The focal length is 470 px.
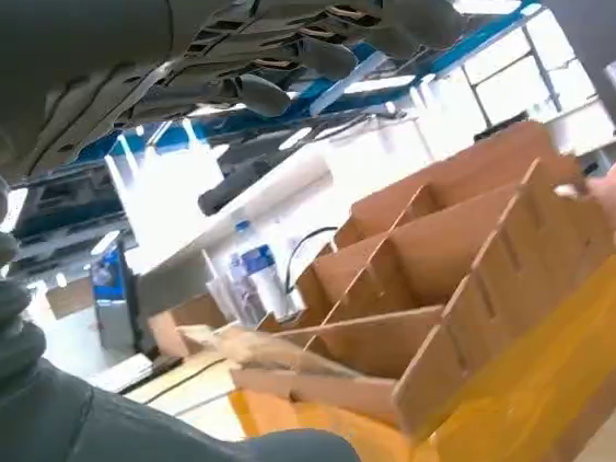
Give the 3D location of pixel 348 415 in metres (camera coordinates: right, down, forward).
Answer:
(0.017, 0.077, 0.196)

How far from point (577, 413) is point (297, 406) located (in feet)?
0.429

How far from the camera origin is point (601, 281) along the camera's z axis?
8.34 inches

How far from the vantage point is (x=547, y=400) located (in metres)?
0.185

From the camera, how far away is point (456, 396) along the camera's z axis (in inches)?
6.52

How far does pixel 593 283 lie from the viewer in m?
0.210

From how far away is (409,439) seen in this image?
0.528ft

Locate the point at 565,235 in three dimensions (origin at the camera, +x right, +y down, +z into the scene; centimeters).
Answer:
(11.7, 0.2, 20.4)

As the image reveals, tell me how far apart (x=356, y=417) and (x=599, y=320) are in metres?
0.123

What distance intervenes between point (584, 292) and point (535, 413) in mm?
62

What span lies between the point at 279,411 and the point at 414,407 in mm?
126

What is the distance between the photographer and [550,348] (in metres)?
0.190

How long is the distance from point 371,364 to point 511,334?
0.228 feet

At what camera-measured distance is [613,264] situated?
0.218m

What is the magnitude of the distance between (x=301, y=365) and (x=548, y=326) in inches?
4.46

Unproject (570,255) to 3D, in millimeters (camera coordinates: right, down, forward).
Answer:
(120, 11, 204)

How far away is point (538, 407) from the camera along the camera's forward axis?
0.182 m

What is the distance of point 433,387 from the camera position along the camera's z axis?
16.1 centimetres
